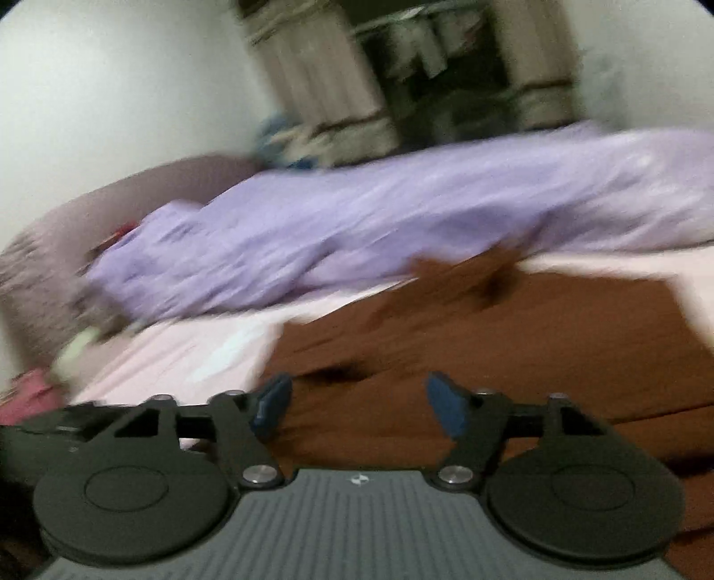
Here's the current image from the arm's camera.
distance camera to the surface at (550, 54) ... 158.8 centimeters
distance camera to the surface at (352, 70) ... 203.1 centimeters
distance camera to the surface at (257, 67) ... 229.0 centimeters
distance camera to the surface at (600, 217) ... 38.9 centimeters
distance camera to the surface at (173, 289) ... 74.5 centimeters
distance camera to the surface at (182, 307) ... 68.6 centimeters
